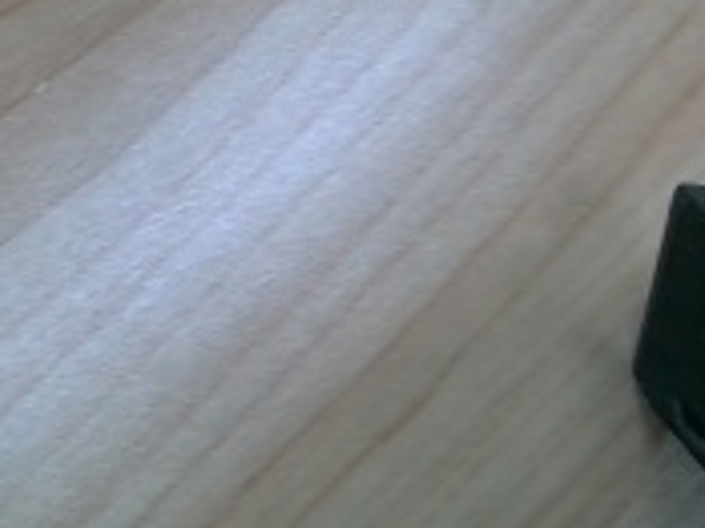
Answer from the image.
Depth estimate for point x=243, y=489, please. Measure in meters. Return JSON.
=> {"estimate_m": 0.094}
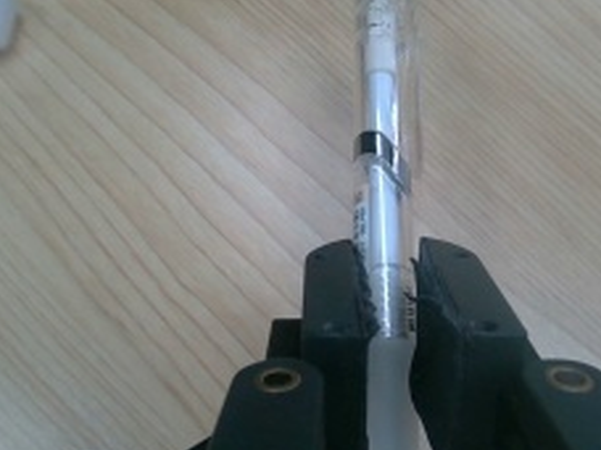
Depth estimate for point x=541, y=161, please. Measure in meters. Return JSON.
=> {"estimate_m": 0.155}
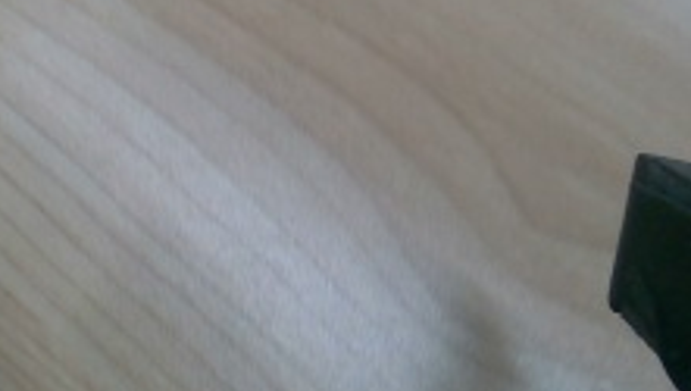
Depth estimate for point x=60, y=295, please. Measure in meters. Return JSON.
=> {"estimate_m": 0.116}
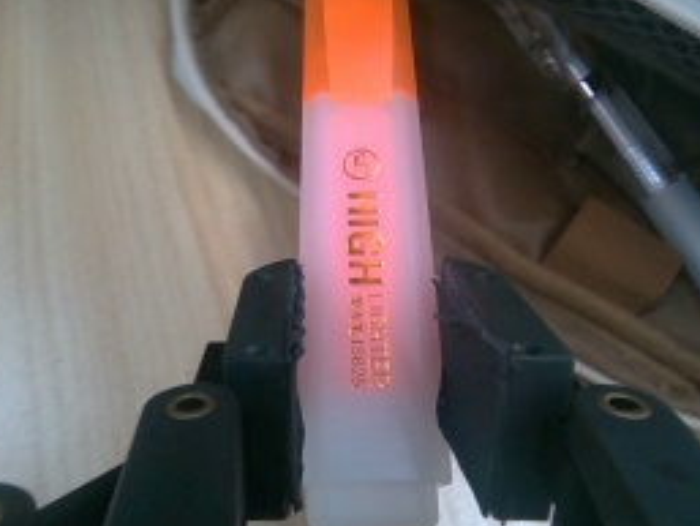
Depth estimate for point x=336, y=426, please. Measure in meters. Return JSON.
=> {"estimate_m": 0.082}
